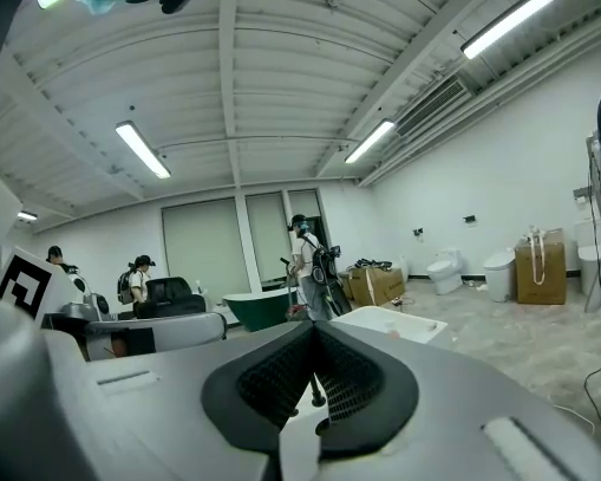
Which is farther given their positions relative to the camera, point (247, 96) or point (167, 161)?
point (167, 161)

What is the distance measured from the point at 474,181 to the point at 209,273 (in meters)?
4.64

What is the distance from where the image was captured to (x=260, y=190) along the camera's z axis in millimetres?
3449

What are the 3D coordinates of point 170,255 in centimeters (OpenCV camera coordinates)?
(-243.0, 30.7, 295.9)

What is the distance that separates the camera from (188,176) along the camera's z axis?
105.60 inches

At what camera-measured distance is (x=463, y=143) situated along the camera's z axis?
1.79 meters

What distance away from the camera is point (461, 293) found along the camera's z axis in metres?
1.87

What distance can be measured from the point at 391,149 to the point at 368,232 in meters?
1.85

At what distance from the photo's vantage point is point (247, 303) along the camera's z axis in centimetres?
248.7

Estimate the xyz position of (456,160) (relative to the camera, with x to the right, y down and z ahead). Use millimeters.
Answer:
(2391, -1227, 1985)

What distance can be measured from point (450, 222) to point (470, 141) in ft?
4.36

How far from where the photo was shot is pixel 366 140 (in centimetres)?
217.6

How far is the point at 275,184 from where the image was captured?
3.54m

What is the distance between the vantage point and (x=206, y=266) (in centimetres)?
311.6

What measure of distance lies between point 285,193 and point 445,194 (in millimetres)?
3008

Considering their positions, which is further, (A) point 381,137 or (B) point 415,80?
(A) point 381,137

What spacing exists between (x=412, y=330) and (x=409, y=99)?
264.8 cm

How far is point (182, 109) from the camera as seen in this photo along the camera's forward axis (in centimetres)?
138.7

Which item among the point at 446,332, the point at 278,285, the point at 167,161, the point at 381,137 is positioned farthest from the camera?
the point at 278,285

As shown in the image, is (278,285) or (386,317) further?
(278,285)

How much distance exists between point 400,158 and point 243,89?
2736mm

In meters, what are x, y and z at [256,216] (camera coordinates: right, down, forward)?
(-0.876, -0.465, 3.484)

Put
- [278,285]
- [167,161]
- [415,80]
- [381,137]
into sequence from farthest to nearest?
[278,285]
[381,137]
[167,161]
[415,80]
